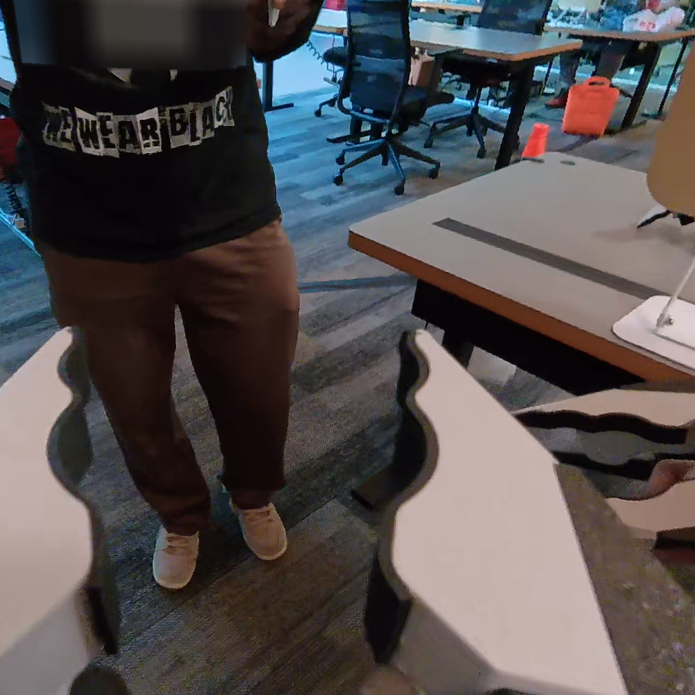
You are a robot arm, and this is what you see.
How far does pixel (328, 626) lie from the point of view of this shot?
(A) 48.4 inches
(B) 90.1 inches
A
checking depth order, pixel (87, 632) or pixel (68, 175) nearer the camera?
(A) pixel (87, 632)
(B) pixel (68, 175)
A
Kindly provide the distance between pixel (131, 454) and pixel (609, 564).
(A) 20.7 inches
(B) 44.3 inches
B
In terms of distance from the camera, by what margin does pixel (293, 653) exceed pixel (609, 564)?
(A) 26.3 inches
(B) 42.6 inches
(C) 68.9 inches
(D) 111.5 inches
B
